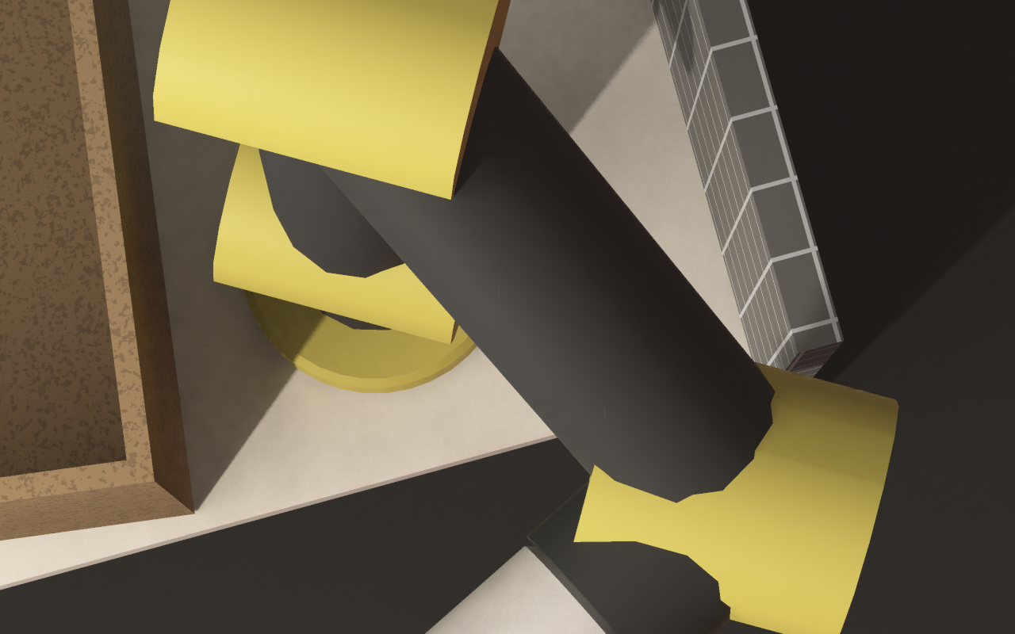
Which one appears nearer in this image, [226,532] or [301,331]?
[301,331]

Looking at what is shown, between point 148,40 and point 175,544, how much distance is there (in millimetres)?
858

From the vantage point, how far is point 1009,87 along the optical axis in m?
2.710

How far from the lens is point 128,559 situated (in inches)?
105.17

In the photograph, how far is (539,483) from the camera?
2.678 meters

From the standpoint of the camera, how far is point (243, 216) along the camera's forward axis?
1.618m

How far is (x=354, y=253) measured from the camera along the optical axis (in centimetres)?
156.8

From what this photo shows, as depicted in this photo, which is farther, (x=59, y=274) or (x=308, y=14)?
(x=59, y=274)

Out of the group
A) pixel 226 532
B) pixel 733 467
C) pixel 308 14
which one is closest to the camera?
pixel 308 14

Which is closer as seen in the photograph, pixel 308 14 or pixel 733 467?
pixel 308 14

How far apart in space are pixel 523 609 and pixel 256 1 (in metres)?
0.277

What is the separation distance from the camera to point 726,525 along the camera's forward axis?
1.428 m

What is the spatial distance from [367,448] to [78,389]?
0.139 meters

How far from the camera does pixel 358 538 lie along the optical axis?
8.771ft

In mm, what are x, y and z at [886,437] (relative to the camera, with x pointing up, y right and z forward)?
(-44, 139, 1437)

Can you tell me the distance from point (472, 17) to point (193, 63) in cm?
9.4

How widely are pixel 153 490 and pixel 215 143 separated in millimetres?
250

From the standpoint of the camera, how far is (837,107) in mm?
2708

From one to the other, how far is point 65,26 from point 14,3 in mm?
27

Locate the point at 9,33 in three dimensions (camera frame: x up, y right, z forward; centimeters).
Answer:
(13.5, -23.7, 186.1)

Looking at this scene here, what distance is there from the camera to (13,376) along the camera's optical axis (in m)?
1.843

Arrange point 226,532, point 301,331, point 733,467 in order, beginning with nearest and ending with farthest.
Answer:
point 733,467
point 301,331
point 226,532

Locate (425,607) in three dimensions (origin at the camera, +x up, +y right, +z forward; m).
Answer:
(-0.198, -0.056, 2.668)
